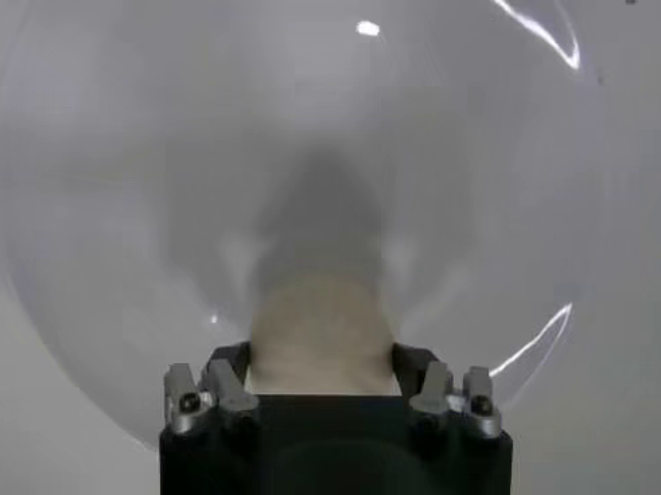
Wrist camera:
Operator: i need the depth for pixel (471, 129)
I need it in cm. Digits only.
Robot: 25.8
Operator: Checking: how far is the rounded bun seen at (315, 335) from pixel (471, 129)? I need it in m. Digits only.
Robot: 0.146
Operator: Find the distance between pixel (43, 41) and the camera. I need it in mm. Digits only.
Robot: 211
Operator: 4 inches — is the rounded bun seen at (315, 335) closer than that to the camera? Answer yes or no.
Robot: no
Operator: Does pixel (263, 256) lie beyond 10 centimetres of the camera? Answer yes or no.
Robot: yes
